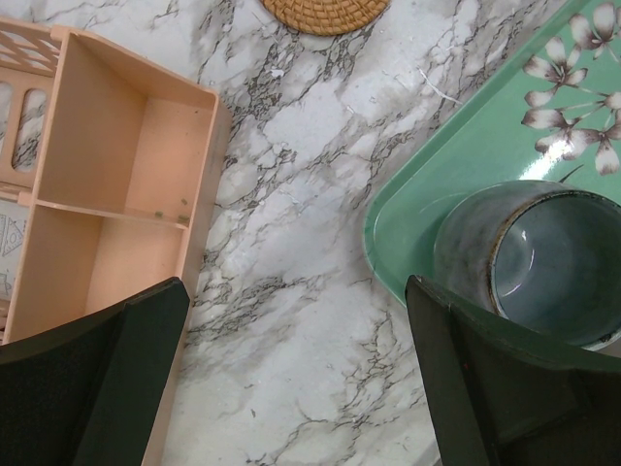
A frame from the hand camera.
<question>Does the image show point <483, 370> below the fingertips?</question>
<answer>yes</answer>
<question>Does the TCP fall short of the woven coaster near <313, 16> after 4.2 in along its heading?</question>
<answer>yes</answer>
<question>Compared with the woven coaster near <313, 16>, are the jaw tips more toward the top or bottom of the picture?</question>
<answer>bottom</answer>
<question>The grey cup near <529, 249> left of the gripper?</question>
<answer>no</answer>
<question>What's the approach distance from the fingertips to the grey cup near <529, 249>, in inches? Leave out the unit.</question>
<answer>3.0</answer>
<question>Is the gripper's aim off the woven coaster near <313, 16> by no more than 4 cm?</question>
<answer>yes</answer>
